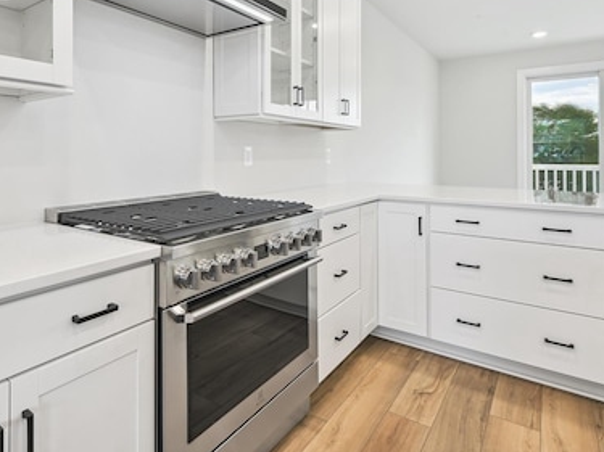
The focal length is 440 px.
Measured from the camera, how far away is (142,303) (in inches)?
44.4

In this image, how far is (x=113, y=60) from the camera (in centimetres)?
167

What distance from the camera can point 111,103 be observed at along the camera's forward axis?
1.67m

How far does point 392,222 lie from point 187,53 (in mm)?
1580

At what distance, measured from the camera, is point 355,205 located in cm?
249

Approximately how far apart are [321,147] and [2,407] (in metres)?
2.86

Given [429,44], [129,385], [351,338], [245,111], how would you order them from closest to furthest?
1. [129,385]
2. [245,111]
3. [351,338]
4. [429,44]

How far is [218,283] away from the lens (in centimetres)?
135

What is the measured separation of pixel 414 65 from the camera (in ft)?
18.2

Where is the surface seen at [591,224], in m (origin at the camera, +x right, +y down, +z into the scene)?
(1.35, -0.01, 2.36)

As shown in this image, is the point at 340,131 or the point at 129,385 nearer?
the point at 129,385

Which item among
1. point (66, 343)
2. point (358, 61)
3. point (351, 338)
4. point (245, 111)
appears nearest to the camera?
point (66, 343)

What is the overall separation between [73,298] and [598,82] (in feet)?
21.9

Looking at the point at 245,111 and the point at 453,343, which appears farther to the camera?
the point at 453,343

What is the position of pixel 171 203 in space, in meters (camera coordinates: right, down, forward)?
(-0.57, -0.10, 1.83)

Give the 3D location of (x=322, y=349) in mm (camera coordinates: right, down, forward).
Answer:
(82, 590, 2154)

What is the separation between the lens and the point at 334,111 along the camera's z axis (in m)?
2.77

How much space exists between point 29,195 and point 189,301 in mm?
719

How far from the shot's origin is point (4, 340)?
80 cm

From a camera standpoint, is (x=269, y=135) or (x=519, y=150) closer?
(x=269, y=135)

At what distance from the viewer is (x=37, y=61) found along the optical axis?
116cm

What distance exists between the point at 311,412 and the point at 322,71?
6.11 ft

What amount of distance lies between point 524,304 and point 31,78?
253cm
